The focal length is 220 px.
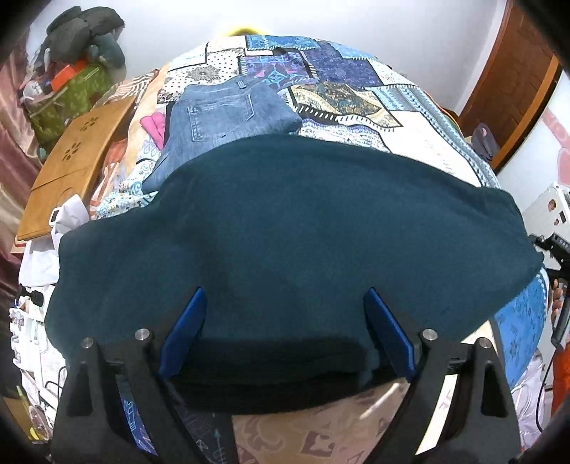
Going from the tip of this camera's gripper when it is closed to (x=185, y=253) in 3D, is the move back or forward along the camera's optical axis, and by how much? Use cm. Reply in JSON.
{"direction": "forward", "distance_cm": 2.3}

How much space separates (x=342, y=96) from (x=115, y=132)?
596mm

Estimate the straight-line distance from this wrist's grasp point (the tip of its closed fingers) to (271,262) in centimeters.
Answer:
1.8

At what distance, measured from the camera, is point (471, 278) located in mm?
134

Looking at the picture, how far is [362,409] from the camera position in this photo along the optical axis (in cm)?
8.4

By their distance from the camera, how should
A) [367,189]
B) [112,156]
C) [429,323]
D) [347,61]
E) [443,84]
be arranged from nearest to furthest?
[429,323] < [367,189] < [112,156] < [347,61] < [443,84]

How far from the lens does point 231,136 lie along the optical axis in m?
0.283

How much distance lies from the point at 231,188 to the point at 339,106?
1.069ft

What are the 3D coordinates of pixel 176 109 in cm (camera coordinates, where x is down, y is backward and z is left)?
(-23.3, -34.0, 21.4)

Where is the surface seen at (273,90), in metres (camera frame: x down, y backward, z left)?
(-0.249, -0.334, 0.023)

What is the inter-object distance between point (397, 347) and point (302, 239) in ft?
0.305

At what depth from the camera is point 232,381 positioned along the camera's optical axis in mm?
92

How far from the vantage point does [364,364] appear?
9.7 centimetres

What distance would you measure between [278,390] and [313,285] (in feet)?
0.213

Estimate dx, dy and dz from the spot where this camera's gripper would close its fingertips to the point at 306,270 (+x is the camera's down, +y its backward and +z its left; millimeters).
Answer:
(-10, -3, -13)

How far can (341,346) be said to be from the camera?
0.103m

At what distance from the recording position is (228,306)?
0.391 ft

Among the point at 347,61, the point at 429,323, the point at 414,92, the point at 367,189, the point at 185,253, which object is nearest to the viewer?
the point at 429,323

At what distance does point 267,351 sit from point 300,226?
8.5 cm

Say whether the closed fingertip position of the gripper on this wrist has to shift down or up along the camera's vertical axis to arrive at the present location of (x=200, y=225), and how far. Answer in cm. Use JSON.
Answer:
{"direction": "up", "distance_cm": 3.9}

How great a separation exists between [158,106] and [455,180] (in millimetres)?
596

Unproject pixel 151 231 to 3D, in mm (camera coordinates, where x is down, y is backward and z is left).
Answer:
(1, -177, 126)

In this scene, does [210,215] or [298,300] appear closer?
[298,300]

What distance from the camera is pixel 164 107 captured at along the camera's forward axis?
0.387 m

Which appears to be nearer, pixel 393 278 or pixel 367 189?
pixel 393 278

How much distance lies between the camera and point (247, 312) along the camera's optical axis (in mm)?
116
